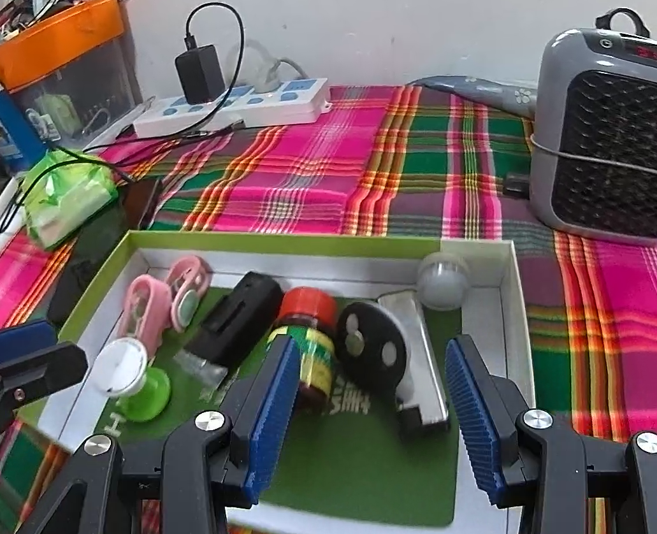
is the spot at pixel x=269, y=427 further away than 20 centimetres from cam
No
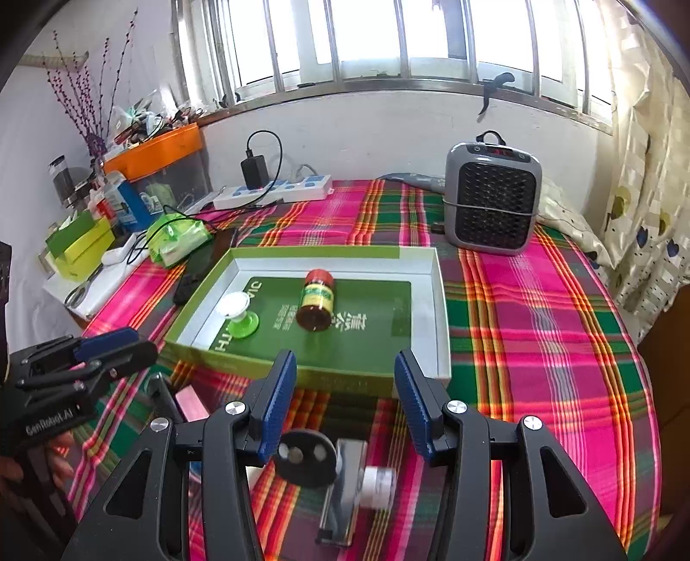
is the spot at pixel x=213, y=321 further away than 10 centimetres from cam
Yes
